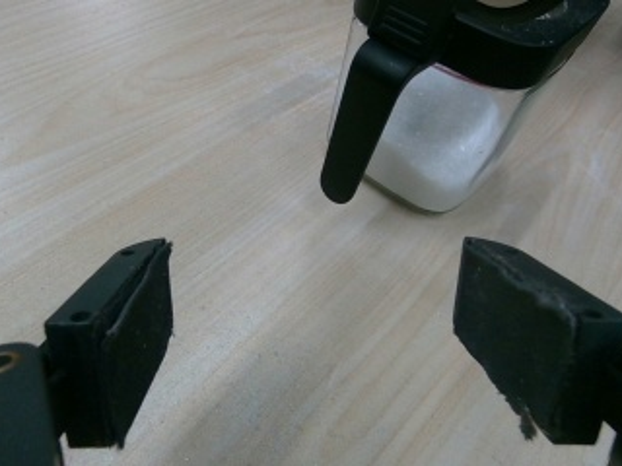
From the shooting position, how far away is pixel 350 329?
154 millimetres

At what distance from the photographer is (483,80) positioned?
137 mm

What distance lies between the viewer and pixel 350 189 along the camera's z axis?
0.158m

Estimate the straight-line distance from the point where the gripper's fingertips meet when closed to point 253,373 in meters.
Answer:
0.050

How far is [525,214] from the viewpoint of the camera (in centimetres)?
20.3

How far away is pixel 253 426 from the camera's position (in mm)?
128

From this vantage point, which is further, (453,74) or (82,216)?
(82,216)

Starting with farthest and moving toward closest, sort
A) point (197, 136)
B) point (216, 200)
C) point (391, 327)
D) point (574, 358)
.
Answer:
point (197, 136), point (216, 200), point (391, 327), point (574, 358)

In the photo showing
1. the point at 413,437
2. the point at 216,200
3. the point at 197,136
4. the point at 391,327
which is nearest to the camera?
the point at 413,437

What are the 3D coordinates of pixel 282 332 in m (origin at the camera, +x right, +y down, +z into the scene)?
(-0.010, 0.035, 0.149)

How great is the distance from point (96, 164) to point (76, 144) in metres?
0.017

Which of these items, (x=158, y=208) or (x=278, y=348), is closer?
(x=278, y=348)

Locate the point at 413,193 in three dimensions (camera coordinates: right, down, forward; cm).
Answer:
(4.4, -1.7, 18.6)

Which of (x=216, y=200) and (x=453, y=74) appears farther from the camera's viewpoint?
(x=216, y=200)

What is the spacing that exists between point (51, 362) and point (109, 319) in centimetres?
1.1

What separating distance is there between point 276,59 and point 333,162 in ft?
0.438

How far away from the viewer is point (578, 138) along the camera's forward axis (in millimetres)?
248

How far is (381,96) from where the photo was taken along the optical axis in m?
0.132

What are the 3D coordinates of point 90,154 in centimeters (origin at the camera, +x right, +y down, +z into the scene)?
(-10.1, -3.6, 18.7)

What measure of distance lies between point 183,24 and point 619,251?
273 millimetres

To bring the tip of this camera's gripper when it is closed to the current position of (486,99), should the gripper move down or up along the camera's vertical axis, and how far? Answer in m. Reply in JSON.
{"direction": "up", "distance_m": 0.052}

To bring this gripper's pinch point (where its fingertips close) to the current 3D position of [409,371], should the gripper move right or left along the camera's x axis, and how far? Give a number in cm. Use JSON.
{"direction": "right", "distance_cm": 3.2}

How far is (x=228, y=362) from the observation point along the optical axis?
139 millimetres

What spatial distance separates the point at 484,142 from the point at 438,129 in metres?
0.018

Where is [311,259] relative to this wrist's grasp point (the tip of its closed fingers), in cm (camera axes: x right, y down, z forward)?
(-0.2, 0.3, 5.6)

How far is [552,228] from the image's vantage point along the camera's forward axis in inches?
7.89
